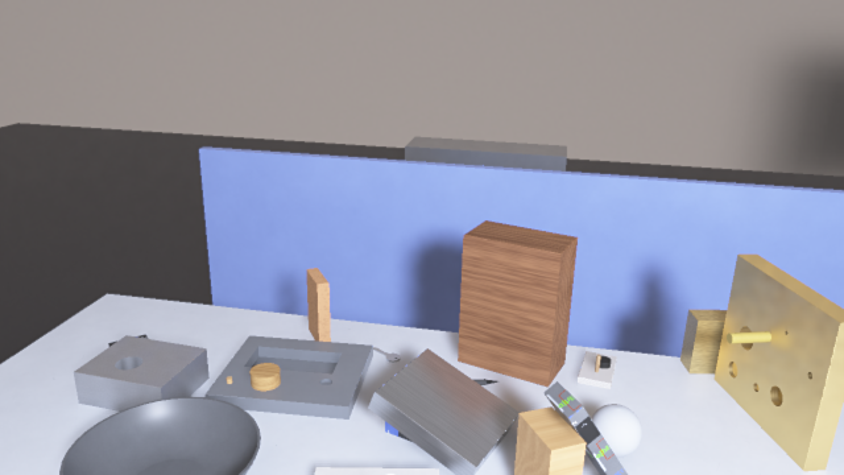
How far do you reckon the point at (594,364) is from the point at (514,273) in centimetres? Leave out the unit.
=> 18.3
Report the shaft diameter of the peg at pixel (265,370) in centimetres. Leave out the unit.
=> 3.6
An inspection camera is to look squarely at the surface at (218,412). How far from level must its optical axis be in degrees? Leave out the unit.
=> 31
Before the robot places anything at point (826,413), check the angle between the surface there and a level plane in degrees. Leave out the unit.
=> 90
